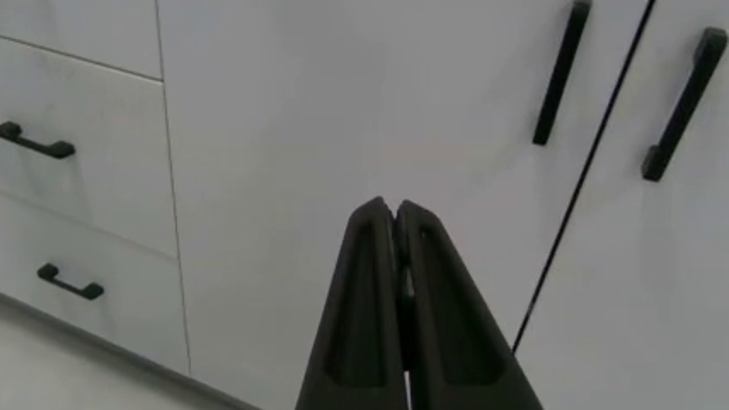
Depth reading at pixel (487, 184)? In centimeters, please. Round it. About 47 cm from the camera.
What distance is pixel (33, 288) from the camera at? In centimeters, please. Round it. It's roughly 82 cm from the lens.
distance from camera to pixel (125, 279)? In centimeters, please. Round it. I'd estimate 72 cm.
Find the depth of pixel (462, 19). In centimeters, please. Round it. The camera is 42 cm from pixel (462, 19).
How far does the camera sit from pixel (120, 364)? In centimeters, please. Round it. It's 89 cm away.
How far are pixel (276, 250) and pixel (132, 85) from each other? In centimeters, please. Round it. Best guess: 22 cm.
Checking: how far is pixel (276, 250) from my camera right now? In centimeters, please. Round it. Estimated at 59 cm.
